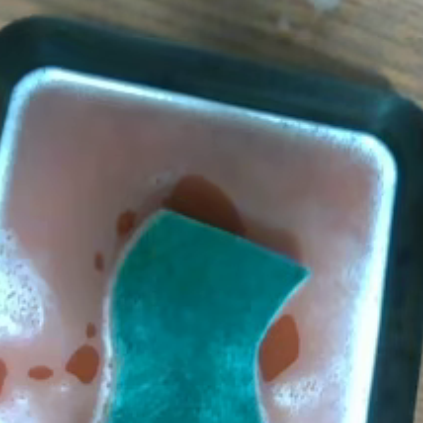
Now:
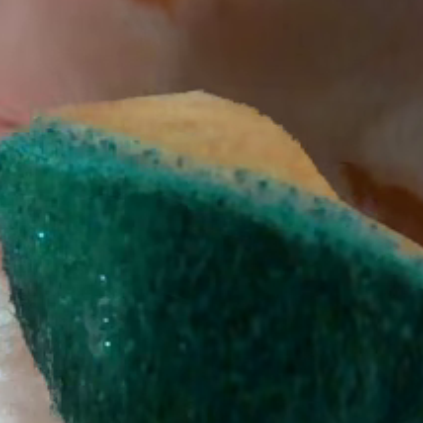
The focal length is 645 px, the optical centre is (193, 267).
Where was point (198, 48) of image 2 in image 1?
[186, 172]
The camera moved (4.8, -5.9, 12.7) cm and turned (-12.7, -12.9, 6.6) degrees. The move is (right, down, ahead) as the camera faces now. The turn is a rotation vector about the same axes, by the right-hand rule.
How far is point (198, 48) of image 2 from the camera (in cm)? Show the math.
Same point in image 1: (186, 172)
Lens distortion: small
Without the rotation = (186, 172) rotated by (12.7, 12.9, -6.6) degrees = (317, 7)
Parallax in x = 317 − 198 = 119 px
Pixels from centre = 317 − 193 = 124 px
Depth = (focal length × move right − pixels from centre × move ahead) / parallax = (645 × 4.8 − 124 × 12.7) / 119 = (3096 − 1574.8) / 119 = 1521.2 / 119 = 12.8 cm
